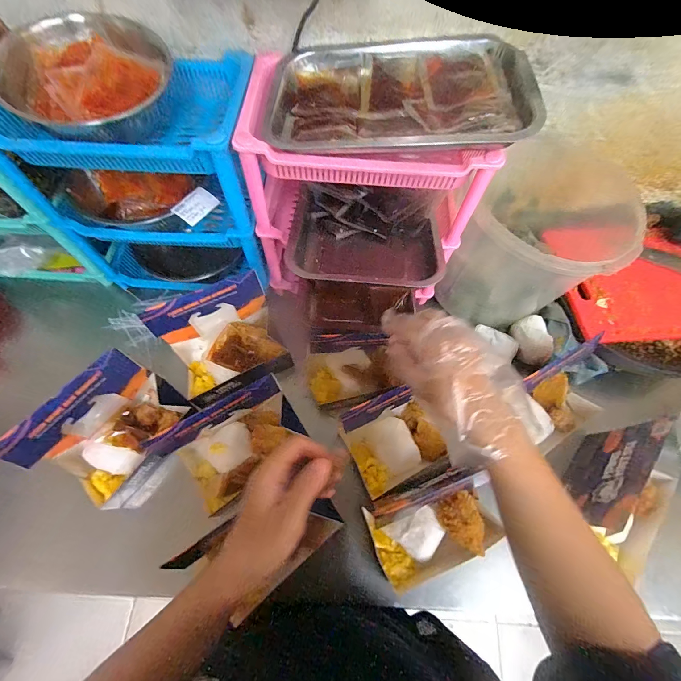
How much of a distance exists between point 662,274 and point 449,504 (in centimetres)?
57.4

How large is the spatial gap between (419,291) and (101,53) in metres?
0.539

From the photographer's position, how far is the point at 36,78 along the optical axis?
0.400m

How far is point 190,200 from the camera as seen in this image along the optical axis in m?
0.475

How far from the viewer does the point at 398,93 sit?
416 mm

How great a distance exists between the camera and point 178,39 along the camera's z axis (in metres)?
0.440

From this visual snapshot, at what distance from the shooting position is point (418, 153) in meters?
0.375

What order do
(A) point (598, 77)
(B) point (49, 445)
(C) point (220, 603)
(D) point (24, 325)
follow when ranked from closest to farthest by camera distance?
1. (C) point (220, 603)
2. (B) point (49, 445)
3. (A) point (598, 77)
4. (D) point (24, 325)

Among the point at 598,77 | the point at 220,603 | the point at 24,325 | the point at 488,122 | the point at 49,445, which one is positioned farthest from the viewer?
the point at 24,325

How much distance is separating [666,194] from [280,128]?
28.13 inches

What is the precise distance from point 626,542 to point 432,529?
0.959 ft

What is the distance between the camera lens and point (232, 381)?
0.525 m

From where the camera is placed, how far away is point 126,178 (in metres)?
0.523

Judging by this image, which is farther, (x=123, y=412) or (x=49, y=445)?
(x=123, y=412)

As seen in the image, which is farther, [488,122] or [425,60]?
[425,60]

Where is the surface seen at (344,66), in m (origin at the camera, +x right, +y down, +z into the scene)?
(0.005, -0.363, 0.439)

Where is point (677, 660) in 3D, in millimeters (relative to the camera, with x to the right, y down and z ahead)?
(239, 227, 235)

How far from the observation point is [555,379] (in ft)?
1.833

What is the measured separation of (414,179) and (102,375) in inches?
18.31

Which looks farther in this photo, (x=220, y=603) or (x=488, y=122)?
(x=488, y=122)

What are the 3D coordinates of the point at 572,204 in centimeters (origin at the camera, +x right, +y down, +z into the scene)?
(43.2, -25.3, 61.6)

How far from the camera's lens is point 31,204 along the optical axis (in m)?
0.459

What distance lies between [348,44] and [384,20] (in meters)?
0.052
